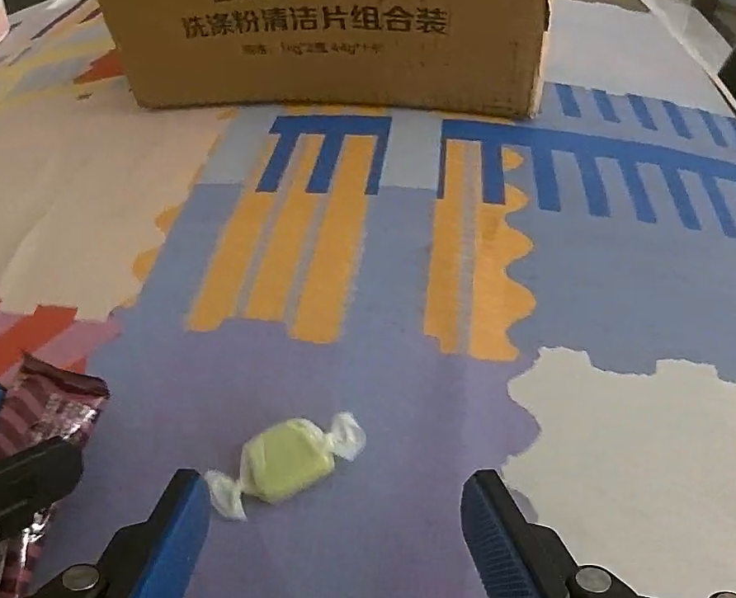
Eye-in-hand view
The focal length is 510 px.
What's the depth to the tablecloth at pixel (616, 475)? Give it in inches.
5.3 inches
Tell me the distance from the camera to the pale green wrapped candy at pixel (290, 464). Give it in inches.
5.3 inches
What's the depth of the spot at pixel (315, 44) in this frame? Give it in inches.
9.0 inches
which is nearer, the spot at pixel (423, 87) or the spot at pixel (371, 301)
The spot at pixel (371, 301)
When you look at this photo, can you tell me which of the two, the spot at pixel (64, 527) or the spot at pixel (320, 204), is positioned farther away from the camera that took it?
The spot at pixel (320, 204)
How far away from the viewer does the spot at pixel (608, 223) sit? Give it in inches.
7.8 inches
Estimate how far from the lens the spot at pixel (446, 390) is. Give it in inches.
6.1 inches
